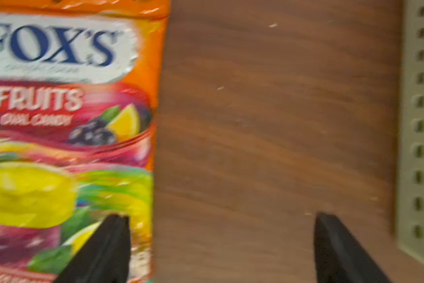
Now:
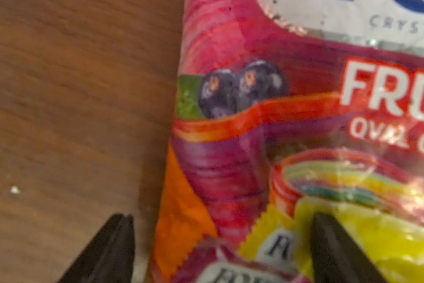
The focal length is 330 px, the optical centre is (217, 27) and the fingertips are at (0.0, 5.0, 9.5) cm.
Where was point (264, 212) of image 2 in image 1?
out of view
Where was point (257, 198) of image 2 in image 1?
out of view
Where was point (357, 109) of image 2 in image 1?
[3, 109]
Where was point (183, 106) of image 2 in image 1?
out of view
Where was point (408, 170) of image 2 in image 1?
[29, 135]
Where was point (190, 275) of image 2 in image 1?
out of view
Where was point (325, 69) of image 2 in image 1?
out of view
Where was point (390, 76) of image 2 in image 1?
[18, 91]
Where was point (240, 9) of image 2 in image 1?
out of view
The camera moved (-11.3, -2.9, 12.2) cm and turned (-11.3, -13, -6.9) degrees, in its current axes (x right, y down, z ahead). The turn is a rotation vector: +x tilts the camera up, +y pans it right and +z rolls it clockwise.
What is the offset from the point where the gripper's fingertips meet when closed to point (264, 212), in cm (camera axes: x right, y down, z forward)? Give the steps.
Same point in image 1: out of view, so can't triangulate
Depth ~ 8.7 cm
Right of the camera ~ 1.3 cm
Down from the camera ~ 4.5 cm
From the fingertips = (right, down, depth) - fingertips = (1.3, 4.5, 8.7) - (0.0, 5.0, 9.5) = (1.3, -0.5, -0.8) cm
Between the fingers? yes
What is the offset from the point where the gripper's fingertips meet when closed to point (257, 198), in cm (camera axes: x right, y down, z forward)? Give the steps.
Same point in image 1: out of view, so can't triangulate
Depth ~ 8.7 cm
Right of the camera ~ 1.1 cm
Down from the camera ~ 4.2 cm
From the fingertips = (right, down, depth) - fingertips = (1.1, 4.2, 8.7) - (0.0, 5.0, 9.5) = (1.1, -0.8, -0.8) cm
Between the fingers? maybe
